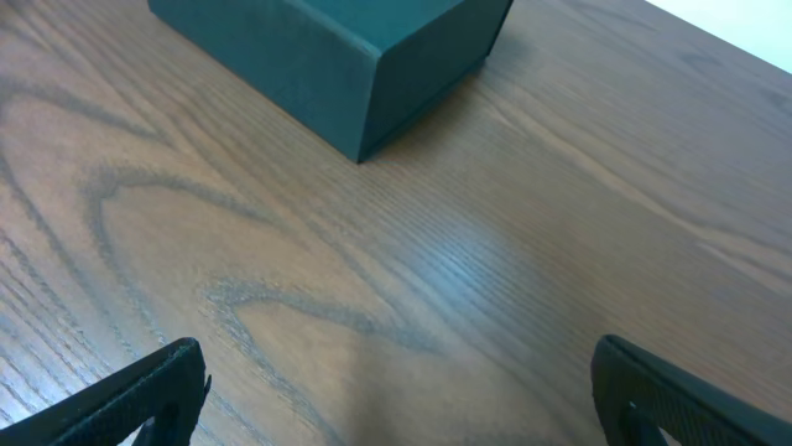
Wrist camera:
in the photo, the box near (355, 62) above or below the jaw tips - above
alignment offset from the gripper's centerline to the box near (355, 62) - left by 1.9 cm and up by 6.0 cm
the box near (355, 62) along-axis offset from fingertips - 14.4 cm
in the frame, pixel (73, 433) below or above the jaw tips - below
